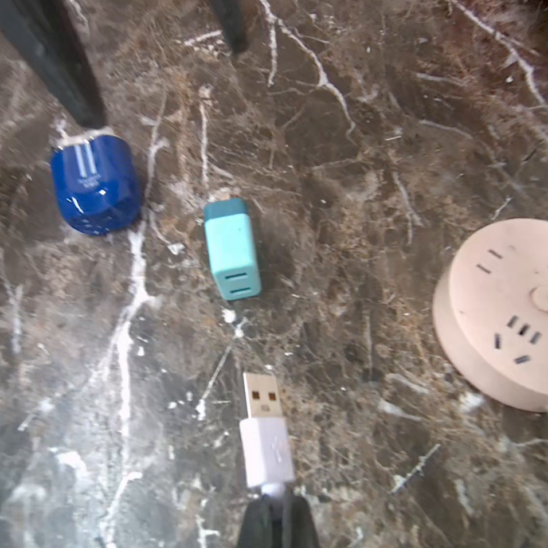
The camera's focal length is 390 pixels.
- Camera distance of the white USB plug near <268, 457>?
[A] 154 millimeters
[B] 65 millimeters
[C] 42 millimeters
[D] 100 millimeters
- [D] 100 millimeters
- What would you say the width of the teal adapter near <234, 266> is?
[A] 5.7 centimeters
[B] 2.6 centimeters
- [B] 2.6 centimeters
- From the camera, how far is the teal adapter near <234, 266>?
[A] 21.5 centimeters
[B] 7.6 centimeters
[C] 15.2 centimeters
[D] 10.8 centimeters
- [A] 21.5 centimeters
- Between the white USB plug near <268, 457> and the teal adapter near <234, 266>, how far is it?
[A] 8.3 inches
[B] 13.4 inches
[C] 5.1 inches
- [C] 5.1 inches
